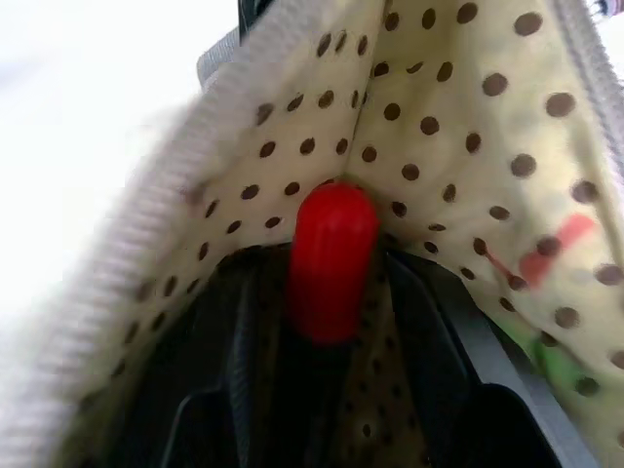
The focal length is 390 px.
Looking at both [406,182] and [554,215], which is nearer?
[554,215]

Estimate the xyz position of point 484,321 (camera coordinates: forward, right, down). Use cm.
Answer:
(6.5, 3.0, 1.5)

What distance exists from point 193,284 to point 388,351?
5.1 cm

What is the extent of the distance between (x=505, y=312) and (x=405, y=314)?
0.062 ft

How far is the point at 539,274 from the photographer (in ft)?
0.22

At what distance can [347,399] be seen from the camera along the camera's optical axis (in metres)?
0.10

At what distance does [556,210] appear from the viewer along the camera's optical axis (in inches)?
2.43

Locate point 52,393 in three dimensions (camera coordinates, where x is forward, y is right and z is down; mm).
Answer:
(51, -34, 22)

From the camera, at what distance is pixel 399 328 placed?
8.2 centimetres

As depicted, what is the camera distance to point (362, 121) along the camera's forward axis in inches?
3.41

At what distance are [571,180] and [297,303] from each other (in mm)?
56

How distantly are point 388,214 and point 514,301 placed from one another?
0.03 m

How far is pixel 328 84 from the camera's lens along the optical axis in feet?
0.22

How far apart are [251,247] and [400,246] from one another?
34 millimetres

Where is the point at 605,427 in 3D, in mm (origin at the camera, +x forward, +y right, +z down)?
(65, 51, 33)

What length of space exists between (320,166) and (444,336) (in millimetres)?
42

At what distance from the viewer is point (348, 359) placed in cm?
9.3

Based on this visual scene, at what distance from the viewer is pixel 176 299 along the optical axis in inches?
2.61

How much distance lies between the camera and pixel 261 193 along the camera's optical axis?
0.260 feet
